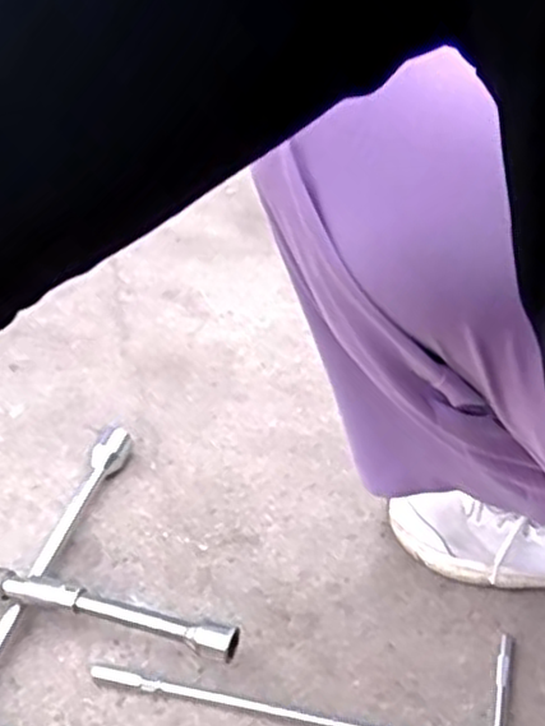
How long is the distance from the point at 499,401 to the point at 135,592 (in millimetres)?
365

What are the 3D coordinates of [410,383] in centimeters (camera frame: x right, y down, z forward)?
(7.2, 1.1, 43.1)

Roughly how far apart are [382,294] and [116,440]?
403mm

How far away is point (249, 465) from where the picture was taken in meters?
0.74

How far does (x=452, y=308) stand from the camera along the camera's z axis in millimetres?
375

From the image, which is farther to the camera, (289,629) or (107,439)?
(107,439)

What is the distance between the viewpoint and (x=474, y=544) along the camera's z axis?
2.048 ft

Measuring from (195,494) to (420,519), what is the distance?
196 millimetres

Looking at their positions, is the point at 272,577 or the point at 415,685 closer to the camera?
the point at 415,685

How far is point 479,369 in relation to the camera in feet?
1.31

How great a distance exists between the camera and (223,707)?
0.58 m

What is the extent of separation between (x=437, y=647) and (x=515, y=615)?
6.8 cm

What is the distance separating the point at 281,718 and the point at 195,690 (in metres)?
0.07

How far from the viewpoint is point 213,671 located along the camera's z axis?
0.59m

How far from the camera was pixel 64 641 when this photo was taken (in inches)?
24.30

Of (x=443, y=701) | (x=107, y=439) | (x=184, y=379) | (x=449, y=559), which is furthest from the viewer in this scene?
(x=184, y=379)

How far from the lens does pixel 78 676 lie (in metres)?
0.60

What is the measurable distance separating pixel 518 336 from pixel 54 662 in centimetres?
42.9

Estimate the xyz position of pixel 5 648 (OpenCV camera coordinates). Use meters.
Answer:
(-0.196, 0.210, 0.605)

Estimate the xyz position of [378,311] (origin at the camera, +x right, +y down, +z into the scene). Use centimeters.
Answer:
(5.1, -2.4, 40.4)

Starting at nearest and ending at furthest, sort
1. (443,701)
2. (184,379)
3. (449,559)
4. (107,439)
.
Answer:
(443,701), (449,559), (107,439), (184,379)

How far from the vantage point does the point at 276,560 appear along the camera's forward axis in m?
0.67

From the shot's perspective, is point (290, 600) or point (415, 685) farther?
point (290, 600)
